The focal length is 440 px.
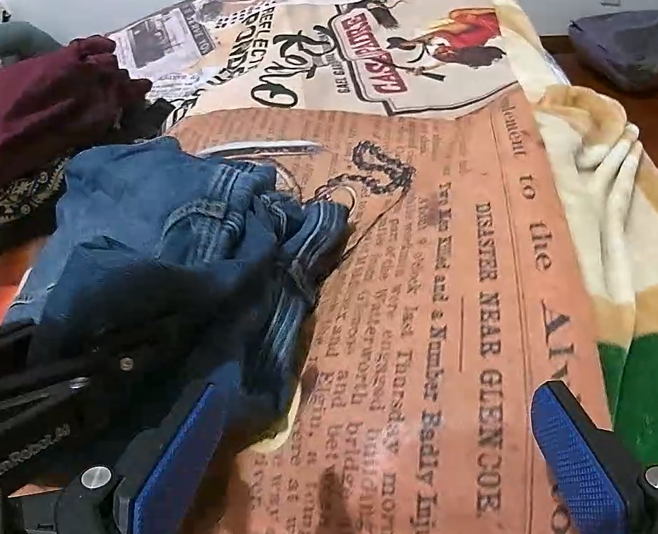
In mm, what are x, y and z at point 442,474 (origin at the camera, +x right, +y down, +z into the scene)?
(40, 77, 143)

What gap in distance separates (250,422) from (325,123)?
0.996 ft

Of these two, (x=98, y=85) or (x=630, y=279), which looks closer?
(x=630, y=279)

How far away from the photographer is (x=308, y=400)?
0.599 ft

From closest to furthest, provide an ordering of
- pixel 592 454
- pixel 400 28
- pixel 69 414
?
pixel 592 454 < pixel 69 414 < pixel 400 28

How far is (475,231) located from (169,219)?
171 mm

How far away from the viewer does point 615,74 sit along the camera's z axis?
104.3 cm

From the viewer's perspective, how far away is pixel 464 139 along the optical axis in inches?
12.42

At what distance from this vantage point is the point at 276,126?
1.316ft

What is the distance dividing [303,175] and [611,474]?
338mm

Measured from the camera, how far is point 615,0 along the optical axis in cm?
112.1

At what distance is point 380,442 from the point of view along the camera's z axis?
157 mm

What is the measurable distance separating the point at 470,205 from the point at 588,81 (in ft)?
4.385

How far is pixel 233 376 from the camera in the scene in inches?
6.70

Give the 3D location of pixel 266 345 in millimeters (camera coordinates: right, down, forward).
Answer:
(-28, 35, 192)

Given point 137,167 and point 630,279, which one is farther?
point 137,167

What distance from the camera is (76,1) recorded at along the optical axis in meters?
1.263

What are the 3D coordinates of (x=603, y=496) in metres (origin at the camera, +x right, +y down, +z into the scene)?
(0.051, 0.044, 0.063)

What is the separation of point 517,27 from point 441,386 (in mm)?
582

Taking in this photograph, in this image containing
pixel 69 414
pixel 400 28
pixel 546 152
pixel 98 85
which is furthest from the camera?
pixel 400 28

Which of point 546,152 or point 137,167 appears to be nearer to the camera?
point 546,152

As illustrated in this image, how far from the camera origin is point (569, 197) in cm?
22.9

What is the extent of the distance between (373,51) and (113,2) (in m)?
1.386
